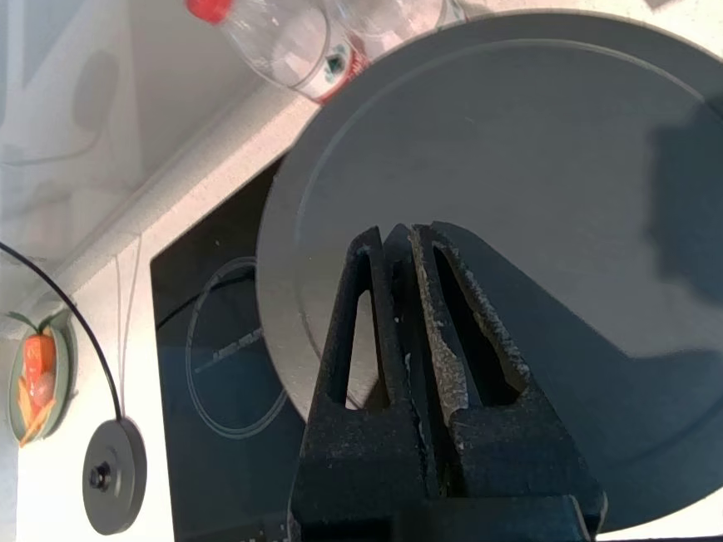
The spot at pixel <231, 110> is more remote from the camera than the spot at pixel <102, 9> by 136 millimetres.
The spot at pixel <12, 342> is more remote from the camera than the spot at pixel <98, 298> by 178 millimetres.
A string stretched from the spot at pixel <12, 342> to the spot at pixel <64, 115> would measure 620 millimetres.
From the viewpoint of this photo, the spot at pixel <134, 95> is 538 millimetres away.
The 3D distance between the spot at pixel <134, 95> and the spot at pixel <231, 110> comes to 98 millimetres.
